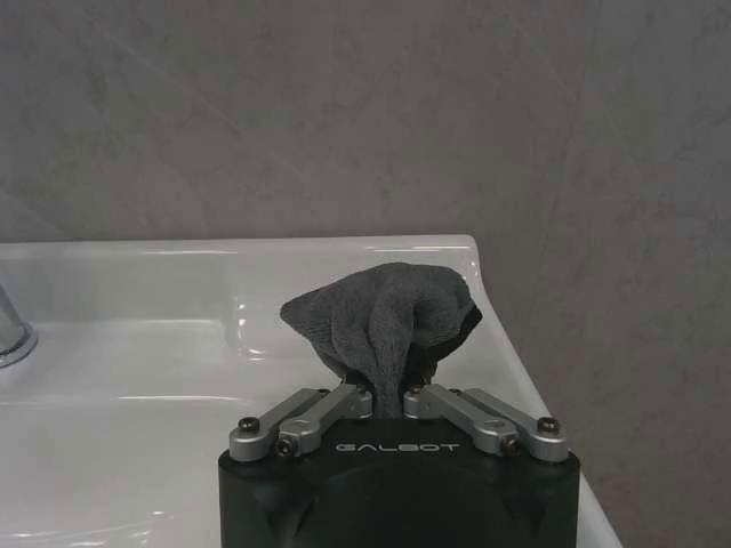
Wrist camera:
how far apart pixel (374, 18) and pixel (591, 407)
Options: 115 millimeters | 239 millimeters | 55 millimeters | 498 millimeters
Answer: 498 millimeters
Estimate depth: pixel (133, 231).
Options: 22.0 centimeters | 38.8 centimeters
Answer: 38.8 centimeters
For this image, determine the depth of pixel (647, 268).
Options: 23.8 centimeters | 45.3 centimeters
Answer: 45.3 centimeters
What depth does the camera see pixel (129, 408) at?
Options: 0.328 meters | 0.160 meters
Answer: 0.328 meters
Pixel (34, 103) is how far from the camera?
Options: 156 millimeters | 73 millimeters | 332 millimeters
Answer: 332 millimeters
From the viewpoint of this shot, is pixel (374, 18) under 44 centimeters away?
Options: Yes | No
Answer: Yes
